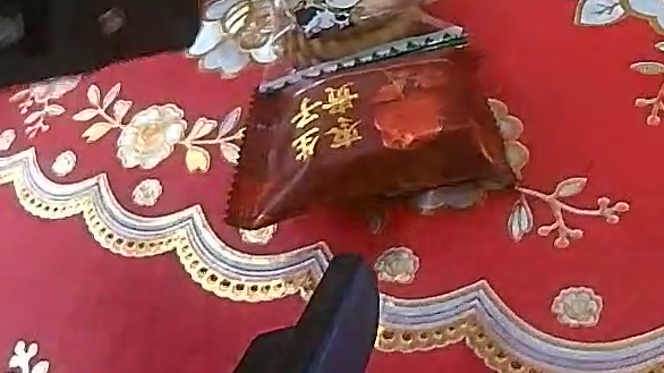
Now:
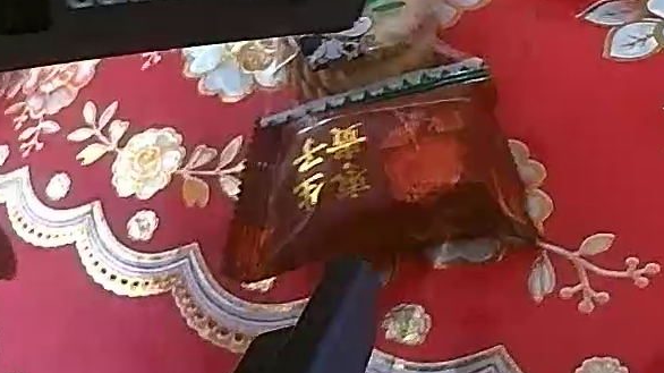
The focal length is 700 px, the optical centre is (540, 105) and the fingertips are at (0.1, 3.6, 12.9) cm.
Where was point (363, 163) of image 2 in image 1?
[355, 117]
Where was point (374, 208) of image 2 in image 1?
[366, 155]
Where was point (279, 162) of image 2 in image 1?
[277, 123]
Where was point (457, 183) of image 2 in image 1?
[441, 132]
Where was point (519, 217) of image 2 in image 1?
[499, 163]
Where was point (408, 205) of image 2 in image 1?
[397, 153]
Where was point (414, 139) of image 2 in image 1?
[402, 94]
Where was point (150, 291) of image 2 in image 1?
[155, 251]
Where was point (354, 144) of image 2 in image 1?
[347, 100]
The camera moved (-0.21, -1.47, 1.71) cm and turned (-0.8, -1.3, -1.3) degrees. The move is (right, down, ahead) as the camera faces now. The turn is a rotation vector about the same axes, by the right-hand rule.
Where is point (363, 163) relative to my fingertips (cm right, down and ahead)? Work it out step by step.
Match in image 1: (355, 117)
Lens distortion: small
Without the rotation = (355, 117) rotated by (0.8, 1.3, 1.3) degrees = (372, 103)
Disparity in y = 103 - 163 = -60 px
Pixels from centre = 103 - 105 = -2 px
Depth = (focal length * move down - pixels from centre * move ahead) / disparity = (700 * (-1.47) - (-2) * 1.71) / (-60) = (-1029 - (-3.42)) / (-60) = -1025.58 / (-60) = 17.1 cm
Right of the camera ≈ -4.5 cm
Down from the camera ≈ 1.5 cm
Offset = (right, down, depth) - fingertips = (-4.5, 1.5, 17.1) - (0.1, 3.6, 12.9) = (-4.6, -2.1, 4.2) cm
Between the fingers? no
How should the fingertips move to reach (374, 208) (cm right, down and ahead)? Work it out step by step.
Match in image 1: (366, 155)
Lens distortion: small
Without the rotation = (366, 155) rotated by (0.8, 1.3, 1.3) degrees = (382, 141)
Disparity in y = 141 - 208 = -67 px
Pixels from centre = 141 - 105 = 36 px
Depth = (focal length * move down - pixels from centre * move ahead) / disparity = (700 * (-1.47) - 36 * 1.71) / (-67) = (-1029 - 61.56) / (-67) = -1090.56 / (-67) = 16.3 cm
Right of the camera ≈ -4.0 cm
Down from the camera ≈ 2.5 cm
Offset = (right, down, depth) - fingertips = (-4.0, 2.5, 16.3) - (0.1, 3.6, 12.9) = (-4.1, -1.1, 3.4) cm
Between the fingers? no
